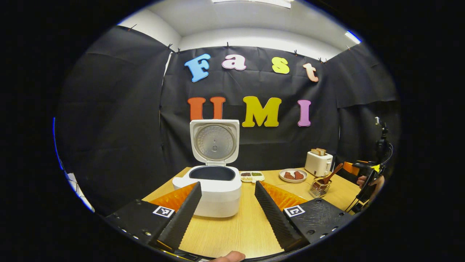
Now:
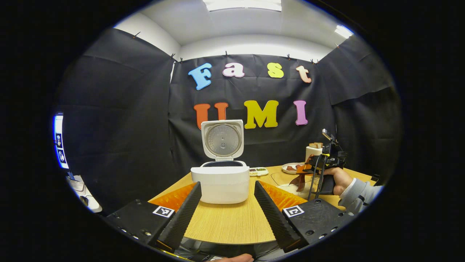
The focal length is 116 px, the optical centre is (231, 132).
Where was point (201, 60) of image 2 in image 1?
[199, 50]
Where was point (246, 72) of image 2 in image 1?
[248, 65]
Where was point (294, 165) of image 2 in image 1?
[292, 171]
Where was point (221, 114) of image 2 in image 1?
[217, 110]
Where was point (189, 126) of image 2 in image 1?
[181, 121]
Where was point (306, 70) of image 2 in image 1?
[314, 68]
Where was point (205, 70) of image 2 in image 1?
[203, 61]
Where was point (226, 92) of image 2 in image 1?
[224, 86]
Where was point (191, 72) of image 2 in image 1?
[188, 63]
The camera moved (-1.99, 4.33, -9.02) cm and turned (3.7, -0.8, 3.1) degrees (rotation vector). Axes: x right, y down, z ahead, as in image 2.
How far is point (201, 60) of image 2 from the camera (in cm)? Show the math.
In image 1: (199, 50)
Lens distortion: too large to triangulate
Depth by eye ~ 99.3 cm
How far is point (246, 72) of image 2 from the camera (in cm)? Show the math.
In image 1: (248, 65)
Lens distortion: too large to triangulate
Depth by eye ~ 98.6 cm
